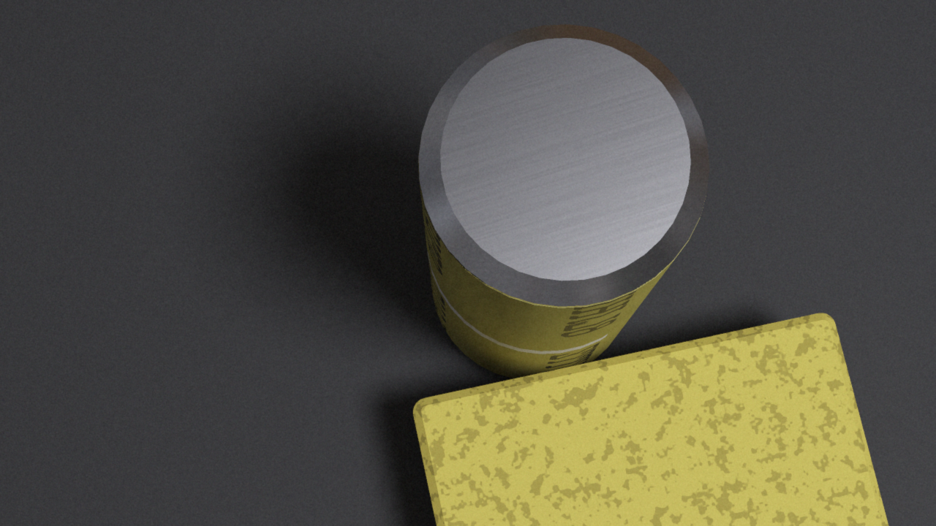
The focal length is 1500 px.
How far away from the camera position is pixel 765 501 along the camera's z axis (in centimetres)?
35.4

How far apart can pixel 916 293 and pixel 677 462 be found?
9.2 centimetres

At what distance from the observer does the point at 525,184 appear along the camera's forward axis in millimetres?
267

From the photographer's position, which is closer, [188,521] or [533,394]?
[533,394]

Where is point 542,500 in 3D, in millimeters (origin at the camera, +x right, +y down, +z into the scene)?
(18, 56, 354)

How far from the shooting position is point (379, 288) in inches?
15.73

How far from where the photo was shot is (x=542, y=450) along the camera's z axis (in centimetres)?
35.6

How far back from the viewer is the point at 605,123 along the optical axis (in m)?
0.269

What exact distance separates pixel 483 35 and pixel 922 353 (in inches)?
5.75

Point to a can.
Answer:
[556, 193]

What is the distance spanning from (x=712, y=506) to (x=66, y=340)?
17.4cm

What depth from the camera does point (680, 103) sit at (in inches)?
10.68

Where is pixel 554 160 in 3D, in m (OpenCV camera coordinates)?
(0.016, -0.018, 0.268)

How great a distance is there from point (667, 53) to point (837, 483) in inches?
5.05

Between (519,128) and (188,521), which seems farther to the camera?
(188,521)

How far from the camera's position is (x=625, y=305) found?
28.8 cm

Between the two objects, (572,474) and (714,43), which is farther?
(714,43)

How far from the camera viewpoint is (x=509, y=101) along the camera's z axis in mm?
270
